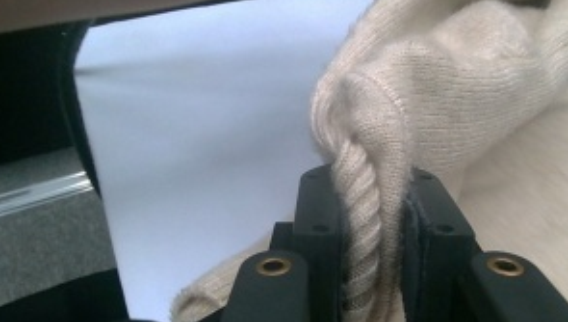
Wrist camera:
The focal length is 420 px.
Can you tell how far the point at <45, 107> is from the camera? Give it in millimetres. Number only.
1232

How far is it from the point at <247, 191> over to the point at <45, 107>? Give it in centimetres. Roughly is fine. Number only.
121

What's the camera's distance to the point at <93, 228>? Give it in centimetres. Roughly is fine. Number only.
109

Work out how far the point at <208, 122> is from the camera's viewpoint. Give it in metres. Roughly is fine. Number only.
0.27

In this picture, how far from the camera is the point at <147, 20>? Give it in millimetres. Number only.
384

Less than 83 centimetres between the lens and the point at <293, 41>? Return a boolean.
true

